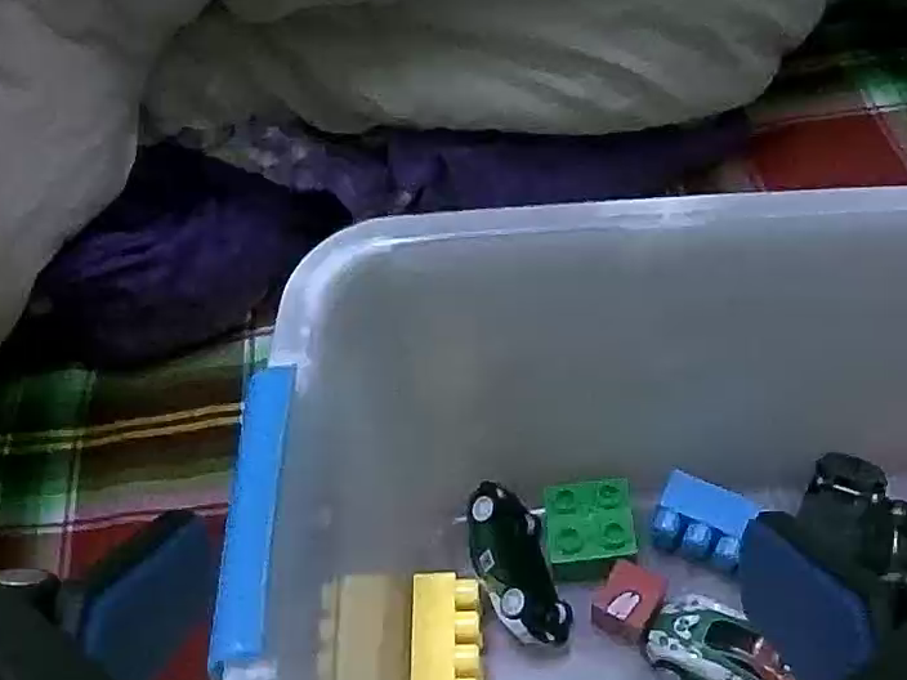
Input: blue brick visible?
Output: yep
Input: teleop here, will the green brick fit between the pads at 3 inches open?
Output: yep
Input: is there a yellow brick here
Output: yep
